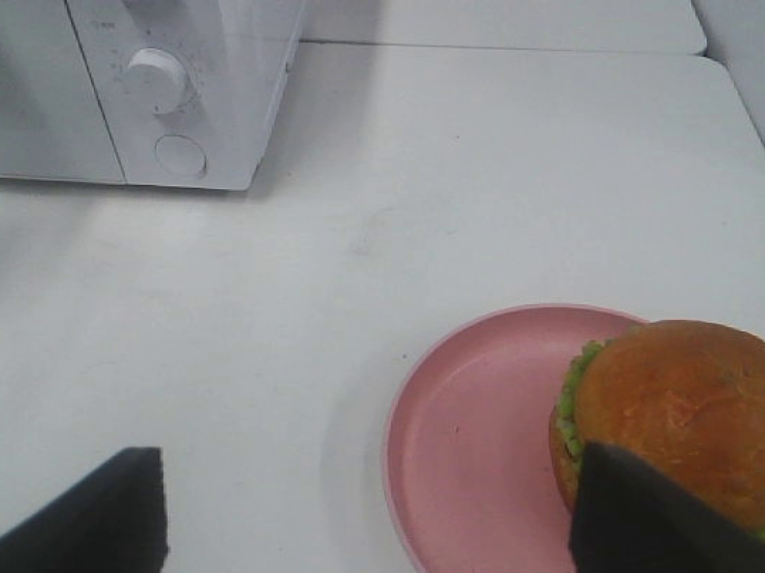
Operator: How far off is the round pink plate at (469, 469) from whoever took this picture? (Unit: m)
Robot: 0.384
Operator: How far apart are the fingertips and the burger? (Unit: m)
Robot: 0.214
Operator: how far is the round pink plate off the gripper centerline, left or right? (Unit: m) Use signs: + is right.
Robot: 0.059
